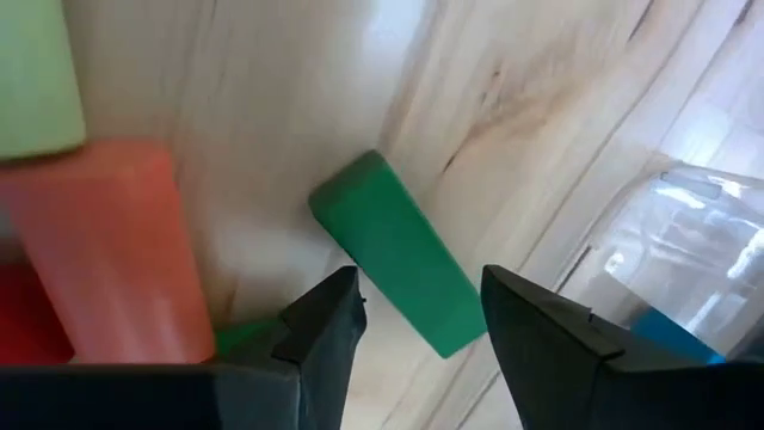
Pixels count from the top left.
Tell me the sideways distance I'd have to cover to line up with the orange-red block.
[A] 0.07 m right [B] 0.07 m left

B

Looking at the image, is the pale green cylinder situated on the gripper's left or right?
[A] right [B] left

B

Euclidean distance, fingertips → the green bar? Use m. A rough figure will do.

0.01 m

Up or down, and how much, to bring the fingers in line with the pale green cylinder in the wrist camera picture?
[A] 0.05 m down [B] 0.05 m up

B

